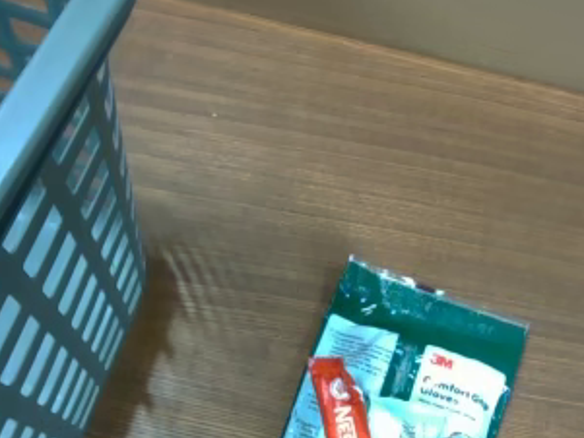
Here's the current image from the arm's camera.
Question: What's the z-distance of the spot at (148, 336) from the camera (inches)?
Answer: 17.3

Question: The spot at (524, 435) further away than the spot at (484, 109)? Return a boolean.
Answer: False

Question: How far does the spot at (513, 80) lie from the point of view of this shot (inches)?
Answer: 21.5

